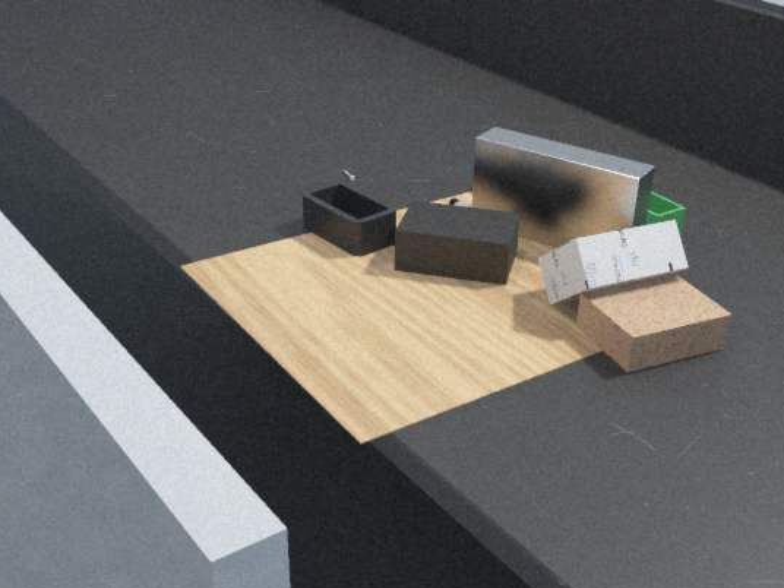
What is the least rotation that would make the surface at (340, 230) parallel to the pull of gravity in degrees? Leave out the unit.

0

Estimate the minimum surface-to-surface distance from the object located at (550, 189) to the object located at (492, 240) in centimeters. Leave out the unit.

3.5

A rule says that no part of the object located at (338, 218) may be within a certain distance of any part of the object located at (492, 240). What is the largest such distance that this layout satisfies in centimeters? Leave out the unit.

1.3

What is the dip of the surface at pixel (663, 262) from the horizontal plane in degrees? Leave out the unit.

51

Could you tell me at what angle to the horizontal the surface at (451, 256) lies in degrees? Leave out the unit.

90

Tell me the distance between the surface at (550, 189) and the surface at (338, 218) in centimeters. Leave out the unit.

22.2

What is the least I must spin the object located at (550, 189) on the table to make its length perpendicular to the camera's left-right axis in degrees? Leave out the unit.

56

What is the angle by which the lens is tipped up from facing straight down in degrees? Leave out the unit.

61

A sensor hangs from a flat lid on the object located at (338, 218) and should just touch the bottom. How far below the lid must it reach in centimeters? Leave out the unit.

3.0

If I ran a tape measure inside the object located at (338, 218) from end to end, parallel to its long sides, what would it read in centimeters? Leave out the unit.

8.3

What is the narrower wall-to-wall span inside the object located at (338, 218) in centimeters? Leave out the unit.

4.3

